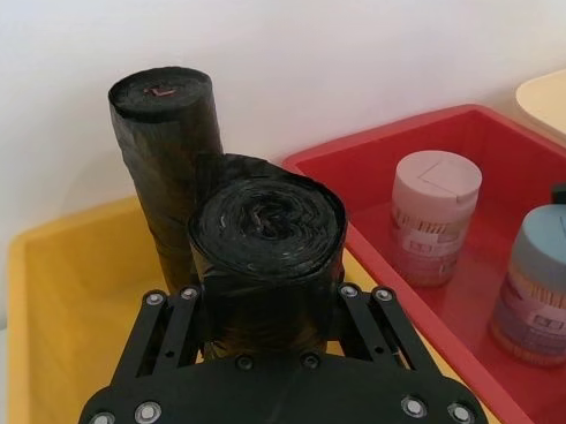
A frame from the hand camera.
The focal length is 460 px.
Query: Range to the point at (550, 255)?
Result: 23.2 centimetres
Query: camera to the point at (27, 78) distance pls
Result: 22.4 centimetres
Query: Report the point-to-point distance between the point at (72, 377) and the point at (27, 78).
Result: 17.1 centimetres
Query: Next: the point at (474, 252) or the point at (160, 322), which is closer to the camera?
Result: the point at (160, 322)
